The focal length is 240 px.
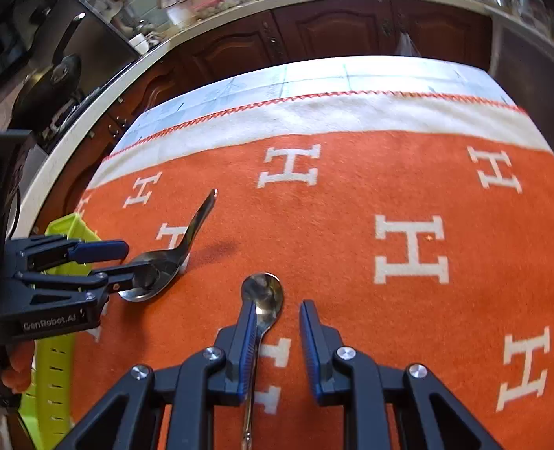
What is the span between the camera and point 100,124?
15.77 inches

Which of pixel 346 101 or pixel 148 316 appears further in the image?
pixel 346 101

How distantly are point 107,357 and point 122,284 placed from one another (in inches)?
3.24

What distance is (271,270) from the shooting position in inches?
5.67

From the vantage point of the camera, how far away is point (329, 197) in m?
0.159

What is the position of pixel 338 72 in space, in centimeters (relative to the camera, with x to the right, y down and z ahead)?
(7.9, -20.0, 26.1)

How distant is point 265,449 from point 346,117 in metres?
0.255

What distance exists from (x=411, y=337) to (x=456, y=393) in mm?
45

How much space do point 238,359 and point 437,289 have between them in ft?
0.353

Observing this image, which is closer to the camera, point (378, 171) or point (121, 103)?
point (378, 171)

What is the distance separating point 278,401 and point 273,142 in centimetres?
19.6

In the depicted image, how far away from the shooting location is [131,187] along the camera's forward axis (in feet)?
0.838

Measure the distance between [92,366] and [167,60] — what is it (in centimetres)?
82.9

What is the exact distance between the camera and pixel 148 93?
54.7 centimetres

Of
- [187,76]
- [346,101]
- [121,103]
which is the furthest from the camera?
[187,76]

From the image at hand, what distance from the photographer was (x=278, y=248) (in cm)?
15.1

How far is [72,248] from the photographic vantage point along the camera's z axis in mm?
150

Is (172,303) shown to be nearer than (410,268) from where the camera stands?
No

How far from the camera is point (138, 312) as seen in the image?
0.520 feet

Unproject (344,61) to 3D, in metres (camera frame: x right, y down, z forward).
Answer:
(0.096, -0.239, 0.280)

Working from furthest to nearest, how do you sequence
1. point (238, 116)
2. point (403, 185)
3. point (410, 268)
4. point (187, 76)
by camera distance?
point (187, 76) > point (238, 116) > point (403, 185) > point (410, 268)

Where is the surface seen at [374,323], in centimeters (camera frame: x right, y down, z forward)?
(5.1, 5.0, 11.0)

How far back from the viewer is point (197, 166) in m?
0.225
